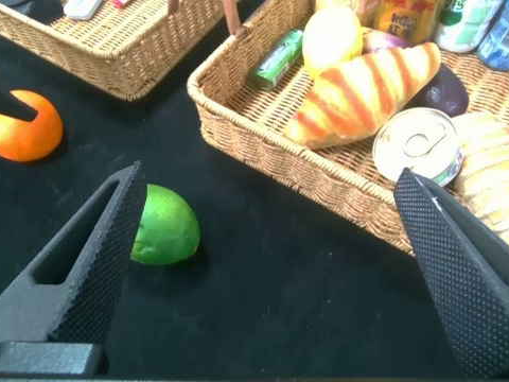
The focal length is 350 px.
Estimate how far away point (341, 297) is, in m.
0.286
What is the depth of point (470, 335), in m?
0.088
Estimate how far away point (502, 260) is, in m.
0.090
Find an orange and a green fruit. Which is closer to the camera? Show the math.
Orange: at (21, 141), depth: about 34.3 cm
Green fruit: at (168, 235), depth: about 26.8 cm
Comparison: 26.8 < 34.3
Closer to the camera: green fruit
